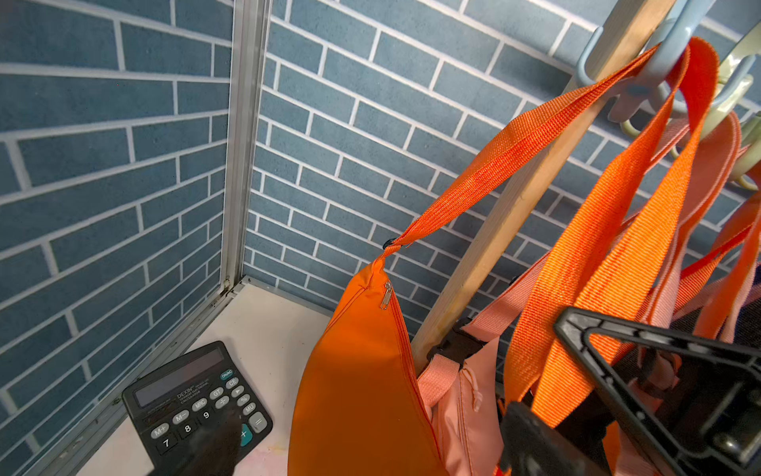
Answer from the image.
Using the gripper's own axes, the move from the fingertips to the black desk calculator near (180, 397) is 9.5 in to the left, 8.5 in down and 6.4 in forward.
